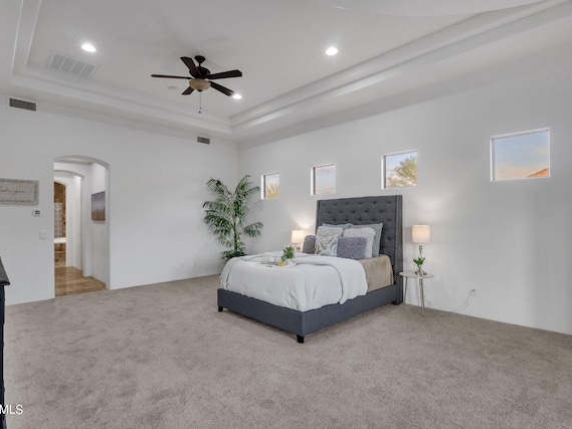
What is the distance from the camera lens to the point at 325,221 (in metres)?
5.73

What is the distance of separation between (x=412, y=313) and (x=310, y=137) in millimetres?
3557

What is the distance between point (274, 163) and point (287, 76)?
7.37 ft

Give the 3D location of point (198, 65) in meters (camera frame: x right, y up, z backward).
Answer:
(-1.17, 1.98, -4.27)

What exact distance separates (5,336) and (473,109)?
6.11 m

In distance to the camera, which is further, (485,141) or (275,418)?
(485,141)

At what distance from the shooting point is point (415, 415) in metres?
2.13

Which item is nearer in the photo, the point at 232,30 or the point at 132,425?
the point at 132,425

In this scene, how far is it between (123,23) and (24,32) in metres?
1.01

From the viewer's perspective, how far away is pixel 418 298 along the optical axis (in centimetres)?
475

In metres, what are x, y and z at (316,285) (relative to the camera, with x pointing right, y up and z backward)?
(0.32, -0.76, -3.46)

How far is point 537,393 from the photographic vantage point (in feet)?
7.93

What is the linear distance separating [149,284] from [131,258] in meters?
0.61

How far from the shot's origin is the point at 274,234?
22.6 feet

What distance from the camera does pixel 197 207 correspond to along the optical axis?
697cm

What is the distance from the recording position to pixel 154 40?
3715 millimetres

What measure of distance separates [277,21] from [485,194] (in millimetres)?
3208

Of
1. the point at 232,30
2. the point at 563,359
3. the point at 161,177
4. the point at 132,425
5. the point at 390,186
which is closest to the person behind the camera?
the point at 132,425

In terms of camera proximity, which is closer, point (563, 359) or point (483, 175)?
point (563, 359)

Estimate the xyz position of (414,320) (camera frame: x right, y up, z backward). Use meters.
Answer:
(1.58, -1.31, -4.07)

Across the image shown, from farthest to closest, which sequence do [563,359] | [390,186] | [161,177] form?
1. [161,177]
2. [390,186]
3. [563,359]

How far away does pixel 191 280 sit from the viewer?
257 inches

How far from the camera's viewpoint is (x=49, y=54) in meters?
4.01
